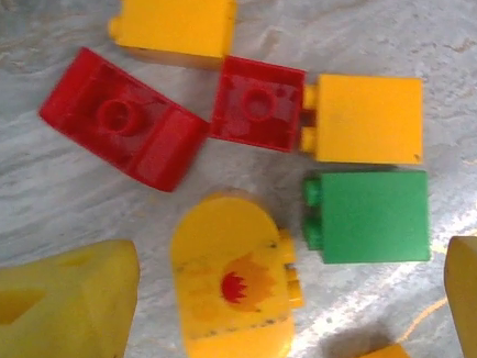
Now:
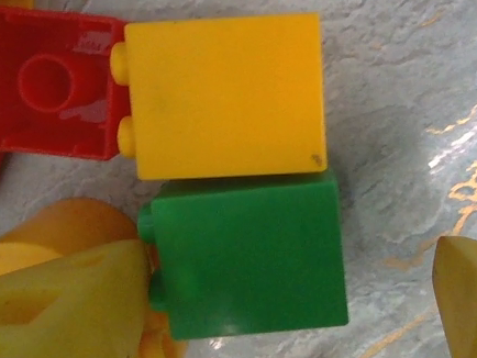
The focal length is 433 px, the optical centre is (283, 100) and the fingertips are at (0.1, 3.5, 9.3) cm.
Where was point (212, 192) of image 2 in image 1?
[357, 171]
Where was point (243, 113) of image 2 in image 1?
[379, 128]
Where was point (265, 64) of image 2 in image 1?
[392, 103]
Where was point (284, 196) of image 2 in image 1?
[398, 176]
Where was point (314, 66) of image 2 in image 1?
[417, 107]
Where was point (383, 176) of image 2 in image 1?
[435, 188]
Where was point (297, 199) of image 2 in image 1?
[405, 178]
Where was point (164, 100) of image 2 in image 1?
[337, 117]
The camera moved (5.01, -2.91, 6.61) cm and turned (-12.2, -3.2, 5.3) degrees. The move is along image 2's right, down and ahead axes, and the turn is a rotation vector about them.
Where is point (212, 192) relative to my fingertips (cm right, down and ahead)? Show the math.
Same point in image 1: (357, 171)
Lens distortion: small
With the camera's turn undone = (357, 171) rotated by (12.2, 3.2, -5.3) degrees = (383, 70)
Shift in x = 383 - 212 = 171 px
Pixels from centre = 383 - 283 = 100 px
Depth = (focal length * move right - pixels from centre * move ahead) / shift = (433 * 5.01 - 100 * 6.61) / 171 = (2169.33 - 661) / 171 = 1508.33 / 171 = 8.8 cm
Right of the camera = (x - centre x) * depth / focal length = (212 - 283) * 8.8 / 433 = -1.4 cm
Down from the camera = (y - centre y) * depth / focal length = (192 - 100) * 8.8 / 433 = 1.9 cm
From the fingertips = (right, down, depth) - fingertips = (-1.4, 1.9, 8.8) - (0.1, 3.5, 9.3) = (-1.5, -1.6, -0.5) cm
Would the fingertips close on that exact spot? maybe
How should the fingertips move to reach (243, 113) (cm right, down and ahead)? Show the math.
Same point in image 1: (379, 128)
Lens distortion: small
With the camera's turn undone = (379, 128) rotated by (12.2, 3.2, -5.3) degrees = (404, 25)
Shift in x = 404 - 243 = 161 px
Pixels from centre = 404 - 283 = 121 px
Depth = (focal length * move right - pixels from centre * move ahead) / shift = (433 * 5.01 - 121 * 6.61) / 161 = (2169.33 - 799.81) / 161 = 1369.52 / 161 = 8.5 cm
Right of the camera = (x - centre x) * depth / focal length = (243 - 283) * 8.5 / 433 = -0.8 cm
Down from the camera = (y - centre y) * depth / focal length = (113 - 100) * 8.5 / 433 = 0.3 cm
From the fingertips = (right, down, depth) - fingertips = (-0.8, 0.3, 8.5) - (0.1, 3.5, 9.3) = (-0.9, -3.2, -0.8) cm
Would the fingertips close on that exact spot? no
